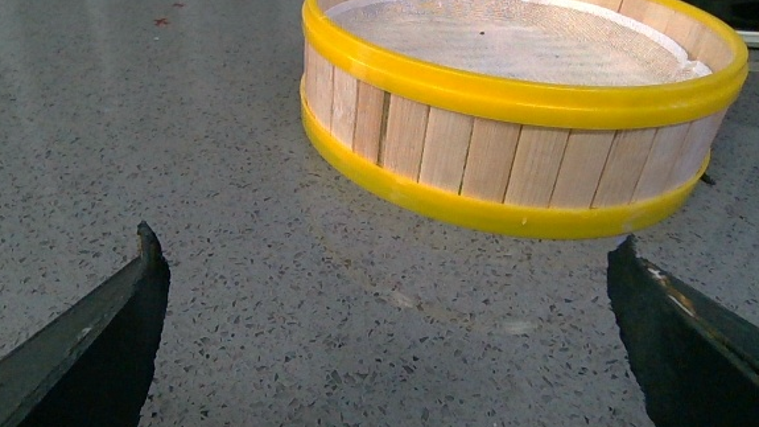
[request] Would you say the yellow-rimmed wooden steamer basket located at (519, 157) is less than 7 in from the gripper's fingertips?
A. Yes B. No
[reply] A
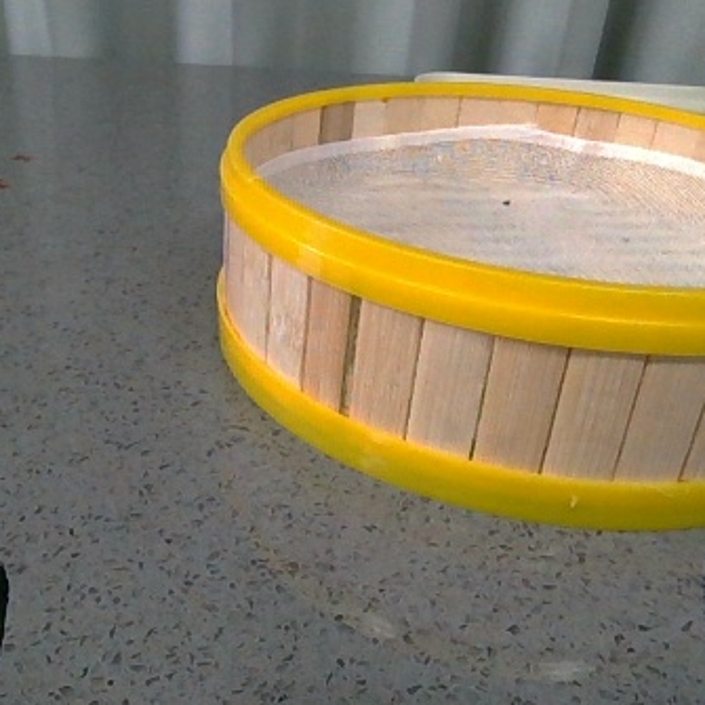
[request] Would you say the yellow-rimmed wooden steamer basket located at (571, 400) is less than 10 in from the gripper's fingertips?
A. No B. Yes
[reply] B
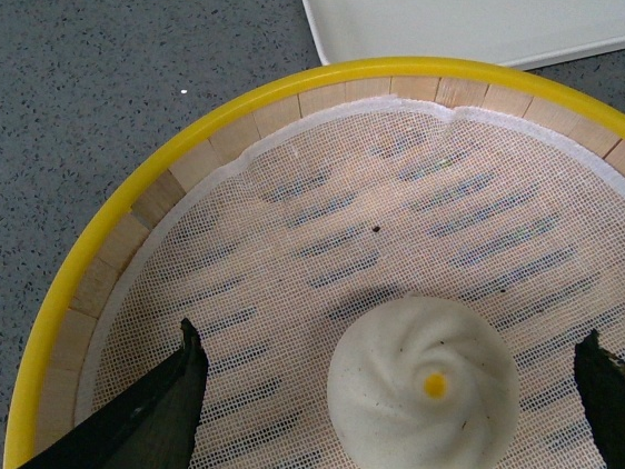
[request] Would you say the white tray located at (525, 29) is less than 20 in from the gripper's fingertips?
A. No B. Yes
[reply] B
